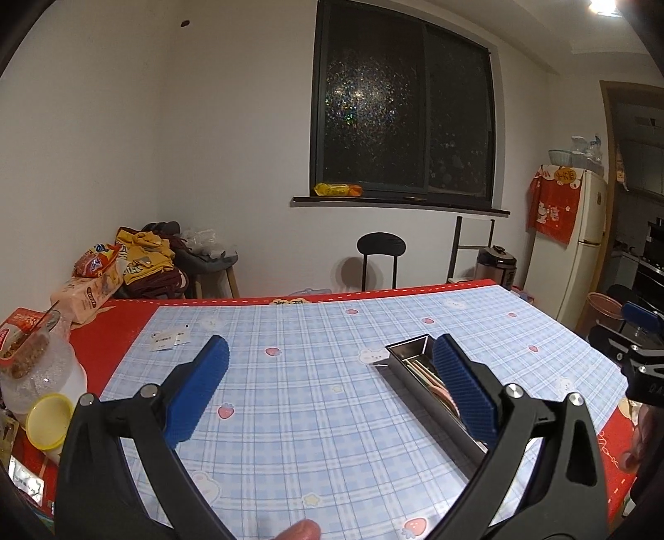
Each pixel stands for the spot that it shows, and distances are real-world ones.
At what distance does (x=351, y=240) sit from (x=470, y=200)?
0.975 m

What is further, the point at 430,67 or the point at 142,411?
the point at 430,67

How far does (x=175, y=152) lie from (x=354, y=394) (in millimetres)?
1354

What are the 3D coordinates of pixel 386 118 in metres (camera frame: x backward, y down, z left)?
(-1.330, -0.911, -0.329)

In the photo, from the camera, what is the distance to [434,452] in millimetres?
249

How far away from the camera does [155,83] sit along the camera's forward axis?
815mm

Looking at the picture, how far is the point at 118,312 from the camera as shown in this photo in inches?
19.73

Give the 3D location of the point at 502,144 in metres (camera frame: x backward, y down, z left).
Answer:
(-1.427, -0.931, -1.275)

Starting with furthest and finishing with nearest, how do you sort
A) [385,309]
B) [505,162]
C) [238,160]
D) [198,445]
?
[505,162]
[238,160]
[385,309]
[198,445]

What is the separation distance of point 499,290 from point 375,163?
102.6 cm

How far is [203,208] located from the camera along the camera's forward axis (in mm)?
1182

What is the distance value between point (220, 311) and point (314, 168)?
38.98 inches

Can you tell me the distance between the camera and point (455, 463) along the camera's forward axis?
226 millimetres

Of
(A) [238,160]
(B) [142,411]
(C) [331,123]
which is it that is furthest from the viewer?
(C) [331,123]

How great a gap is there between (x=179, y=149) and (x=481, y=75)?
84.98 inches

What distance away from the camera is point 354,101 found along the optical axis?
1257mm

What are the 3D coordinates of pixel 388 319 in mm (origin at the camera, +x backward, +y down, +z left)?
(-575, 114, -130)

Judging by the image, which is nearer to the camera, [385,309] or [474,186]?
[385,309]

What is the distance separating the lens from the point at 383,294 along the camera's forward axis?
2.275 ft

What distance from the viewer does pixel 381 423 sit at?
12.04 inches

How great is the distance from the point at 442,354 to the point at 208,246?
109.4 cm

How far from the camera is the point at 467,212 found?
4.980 ft

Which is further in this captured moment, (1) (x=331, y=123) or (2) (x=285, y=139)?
(1) (x=331, y=123)
